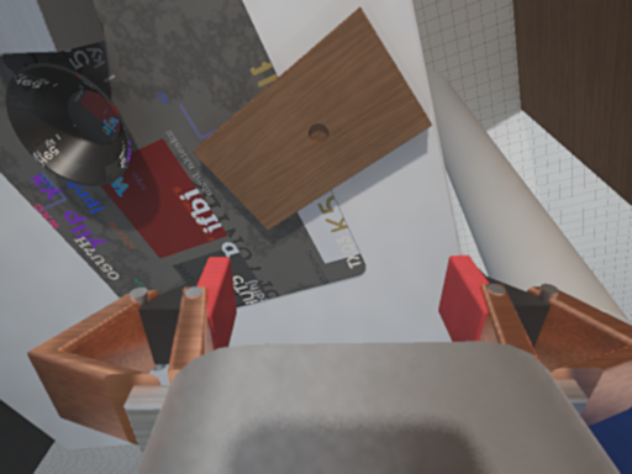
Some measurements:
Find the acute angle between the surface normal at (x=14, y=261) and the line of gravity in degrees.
0
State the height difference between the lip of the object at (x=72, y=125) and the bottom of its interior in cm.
3
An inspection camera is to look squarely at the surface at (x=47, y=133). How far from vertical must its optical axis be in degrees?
53
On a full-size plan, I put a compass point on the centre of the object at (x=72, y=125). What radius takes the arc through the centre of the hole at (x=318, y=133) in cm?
16
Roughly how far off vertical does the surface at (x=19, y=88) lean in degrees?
36
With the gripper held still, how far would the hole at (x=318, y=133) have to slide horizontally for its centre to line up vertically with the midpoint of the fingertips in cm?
2
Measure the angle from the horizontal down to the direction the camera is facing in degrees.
55
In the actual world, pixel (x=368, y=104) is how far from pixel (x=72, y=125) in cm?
21
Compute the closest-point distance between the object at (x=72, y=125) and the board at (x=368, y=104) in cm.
4
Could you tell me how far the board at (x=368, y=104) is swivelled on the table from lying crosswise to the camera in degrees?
38
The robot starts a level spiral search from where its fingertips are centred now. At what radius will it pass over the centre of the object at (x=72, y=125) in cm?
19
